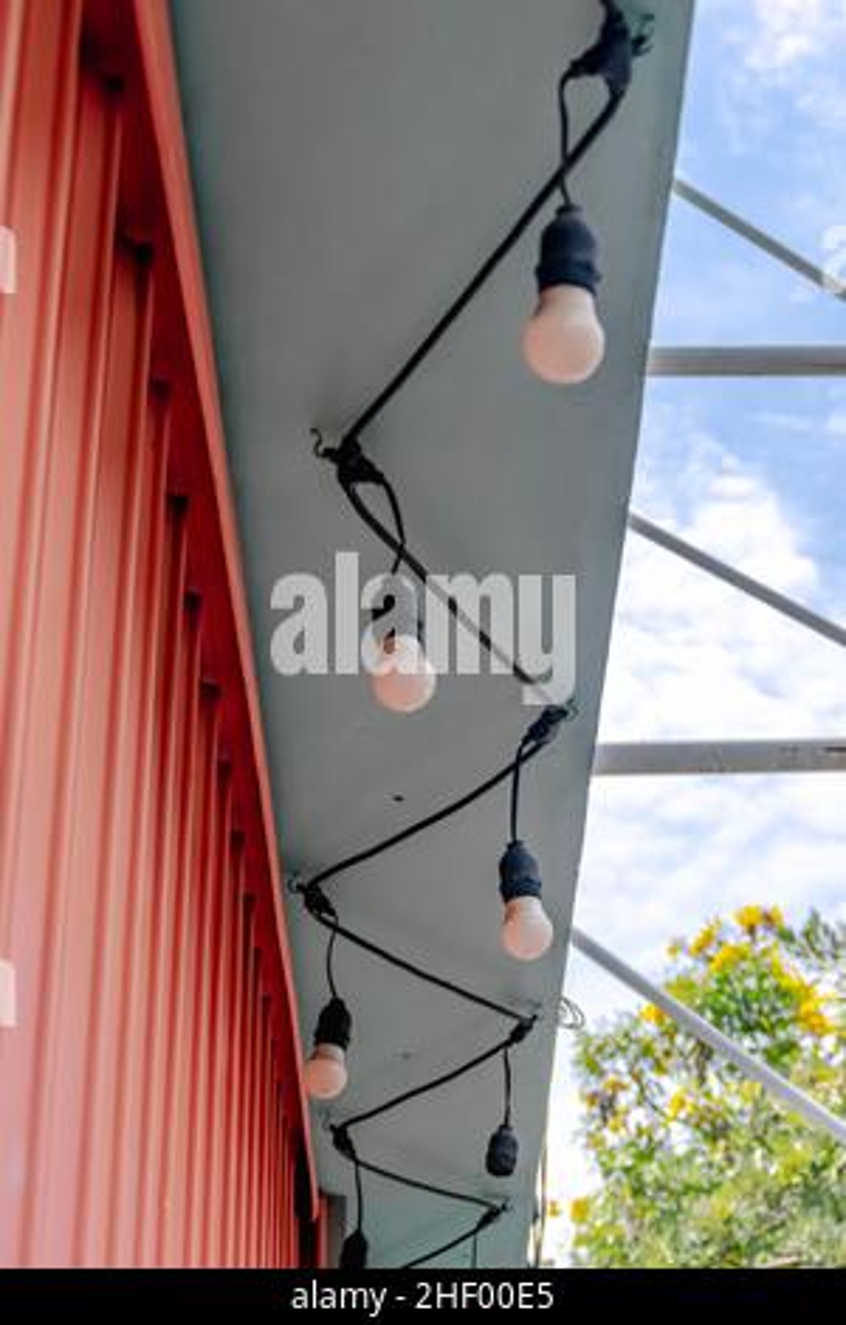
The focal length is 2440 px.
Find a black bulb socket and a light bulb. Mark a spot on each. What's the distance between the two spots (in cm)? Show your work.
Black bulb socket: at (568, 252), depth ≈ 155.2 cm
Light bulb: at (565, 303), depth ≈ 153.5 cm
Gap in the image plane ≈ 3.5 cm
Depth gap = 155.2 - 153.5 = 1.7 cm
Straight-line distance = sqrt(gap in the image plane^2 + depth gap^2) = sqrt(3.5^2 + 1.7^2) = 3.9 cm
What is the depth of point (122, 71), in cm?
168.6
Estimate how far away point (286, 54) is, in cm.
177.8
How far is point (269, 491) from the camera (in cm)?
218.6
